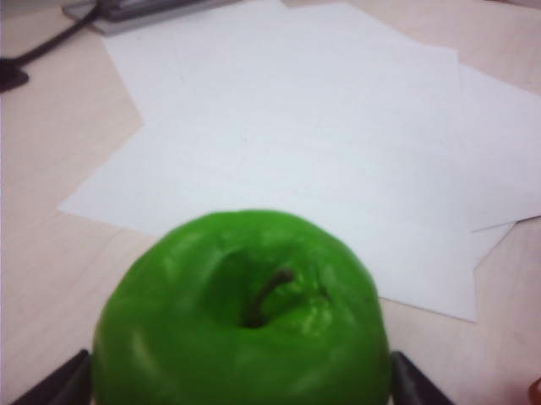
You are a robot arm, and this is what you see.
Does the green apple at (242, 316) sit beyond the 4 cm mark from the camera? yes
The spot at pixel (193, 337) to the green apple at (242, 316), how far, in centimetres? 1.8
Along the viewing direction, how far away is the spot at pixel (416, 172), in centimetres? 23.7
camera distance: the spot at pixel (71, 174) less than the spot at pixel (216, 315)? no
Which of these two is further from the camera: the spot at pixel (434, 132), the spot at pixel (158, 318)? spot at pixel (434, 132)
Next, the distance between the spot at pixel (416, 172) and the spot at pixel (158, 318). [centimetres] 19.6
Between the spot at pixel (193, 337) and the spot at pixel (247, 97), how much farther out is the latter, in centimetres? 21.6
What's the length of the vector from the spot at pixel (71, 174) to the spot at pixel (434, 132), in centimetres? 23.6
